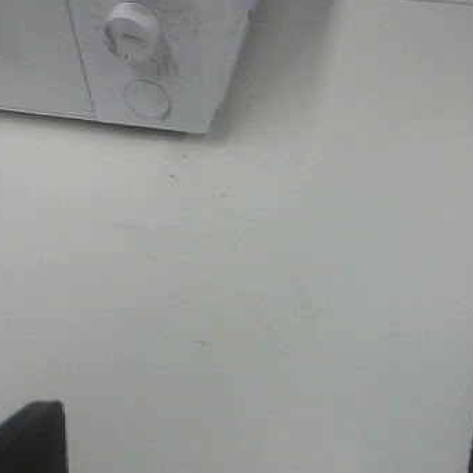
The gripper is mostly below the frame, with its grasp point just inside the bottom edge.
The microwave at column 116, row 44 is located 41.2 cm from the end effector's fingertips.
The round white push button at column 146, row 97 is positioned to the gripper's left.
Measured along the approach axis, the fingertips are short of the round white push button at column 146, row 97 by 44.1 cm.
